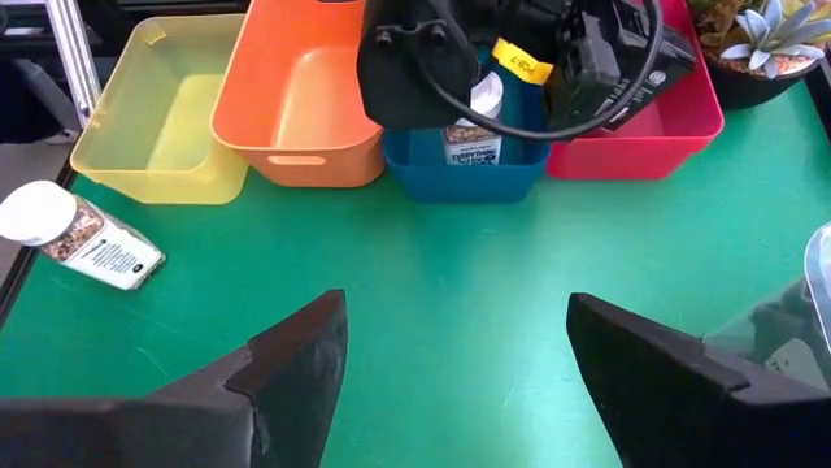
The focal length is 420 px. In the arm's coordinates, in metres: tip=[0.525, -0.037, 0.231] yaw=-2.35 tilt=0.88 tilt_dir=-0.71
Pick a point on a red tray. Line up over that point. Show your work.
Red tray: at (639, 154)
Spot straight below the gripper: (459, 415)
Gap right in the picture ≈ 0.150 m
Gap up in the picture ≈ 0.182 m
Picture right, in the arm's axes = (cos(yaw), sin(yaw)) = (cos(-2.35), sin(-2.35)) = (-0.703, -0.711)
Picture up, in the arm's axes = (-sin(yaw), cos(yaw)) = (0.711, -0.703)
Move = gap right * picture right + gap up * picture up = 0.150 * (-0.703, -0.711) + 0.182 * (0.711, -0.703) = (0.024, -0.235) m
Goal = tip + move = (0.525, -0.037) + (0.024, -0.235) = (0.549, -0.272) m
Distance to move = sqrt(0.024^2 + (-0.235)^2) = 0.236 m
Lined up before the move (within 0.02 m)? 0.236 >= 0.02, so no
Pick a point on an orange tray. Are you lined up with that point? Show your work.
Orange tray: at (292, 122)
Spot straight below the gripper: (459, 415)
Gap right in the picture ≈ -0.157 m
Gap up in the picture ≈ 0.277 m
Picture right, in the arm's axes = (cos(yaw), sin(yaw)) = (cos(-2.35), sin(-2.35)) = (-0.703, -0.711)
Picture up, in the arm's axes = (-sin(yaw), cos(yaw)) = (0.711, -0.703)
Move = gap right * picture right + gap up * picture up = -0.157 * (-0.703, -0.711) + 0.277 * (0.711, -0.703) = (0.307, -0.083) m
Goal = tip + move = (0.525, -0.037) + (0.307, -0.083) = (0.832, -0.120) m
Distance to move = sqrt(0.307^2 + (-0.083)^2) = 0.318 m
Lined up (within 0.02 m)? 0.318 >= 0.02, so no
